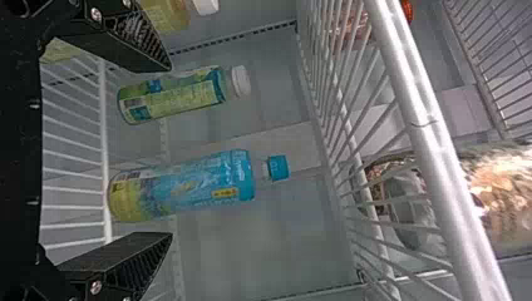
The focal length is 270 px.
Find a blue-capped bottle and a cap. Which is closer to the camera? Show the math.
Blue-capped bottle: at (152, 192), depth ≈ 30.2 cm
Cap: at (239, 72), depth ≈ 36.4 cm
Compare the depths: 30.2 < 36.4
Answer: blue-capped bottle
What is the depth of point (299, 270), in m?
0.445
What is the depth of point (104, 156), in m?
0.320
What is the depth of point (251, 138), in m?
0.493
